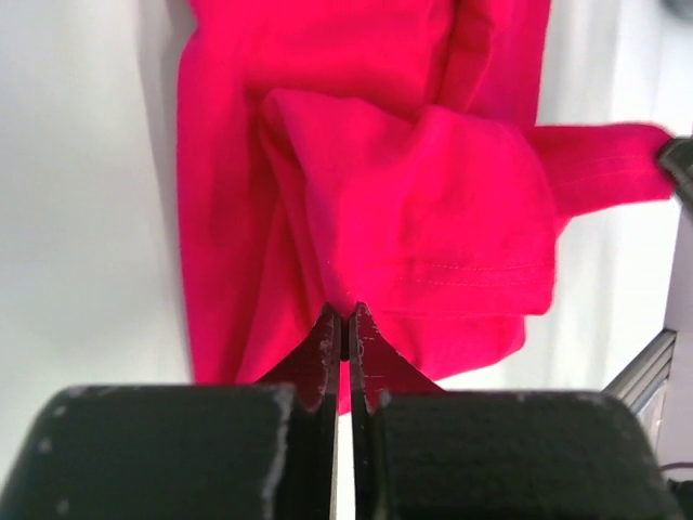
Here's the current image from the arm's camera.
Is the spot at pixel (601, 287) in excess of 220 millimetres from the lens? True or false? true
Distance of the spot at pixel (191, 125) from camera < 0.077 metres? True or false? false
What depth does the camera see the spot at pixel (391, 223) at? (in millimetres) 165 millimetres from the camera.
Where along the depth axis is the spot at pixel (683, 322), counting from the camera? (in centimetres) I'd say 59.3 centimetres.
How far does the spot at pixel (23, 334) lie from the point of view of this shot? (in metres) About 0.120 metres.
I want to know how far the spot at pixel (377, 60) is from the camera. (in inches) Depth: 6.9 inches.
